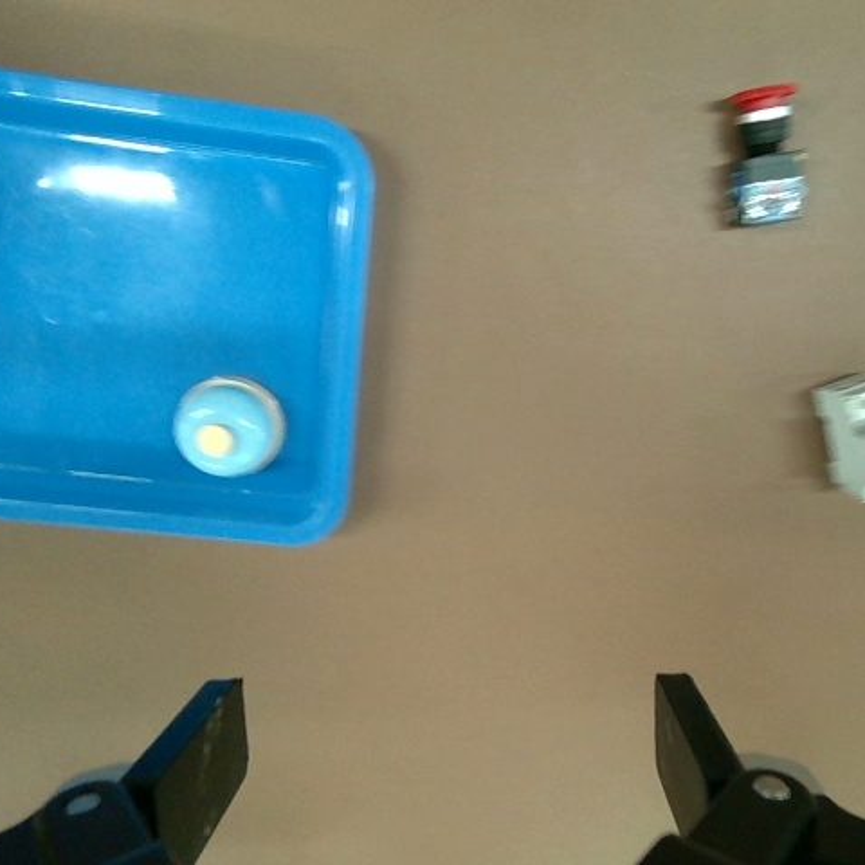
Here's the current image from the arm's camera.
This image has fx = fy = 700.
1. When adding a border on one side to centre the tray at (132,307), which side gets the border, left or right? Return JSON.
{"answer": "left"}
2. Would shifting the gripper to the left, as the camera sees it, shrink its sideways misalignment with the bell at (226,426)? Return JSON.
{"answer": "yes"}
